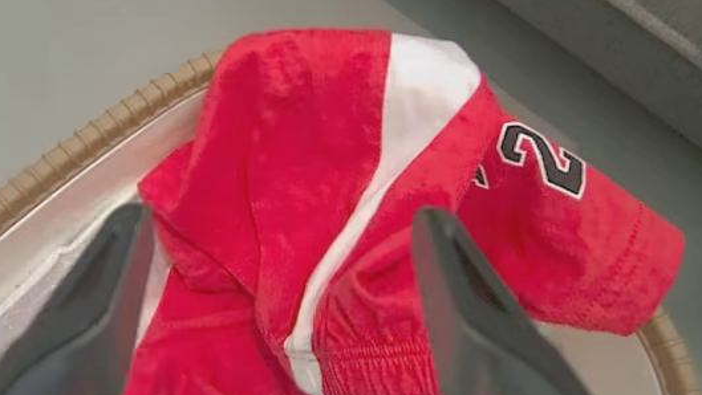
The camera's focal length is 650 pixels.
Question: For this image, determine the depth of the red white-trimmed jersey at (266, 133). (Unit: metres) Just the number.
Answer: 0.241

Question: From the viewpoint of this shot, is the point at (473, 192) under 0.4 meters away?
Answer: Yep

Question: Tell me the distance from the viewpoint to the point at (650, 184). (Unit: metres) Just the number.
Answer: 0.442

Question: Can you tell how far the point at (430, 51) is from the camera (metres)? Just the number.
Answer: 0.234

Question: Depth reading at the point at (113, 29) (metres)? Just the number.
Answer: 0.391

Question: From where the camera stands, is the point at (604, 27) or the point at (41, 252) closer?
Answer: point at (41, 252)

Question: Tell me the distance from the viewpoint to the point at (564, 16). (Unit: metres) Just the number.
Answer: 0.372

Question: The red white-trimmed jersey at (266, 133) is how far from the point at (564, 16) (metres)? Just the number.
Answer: 0.212

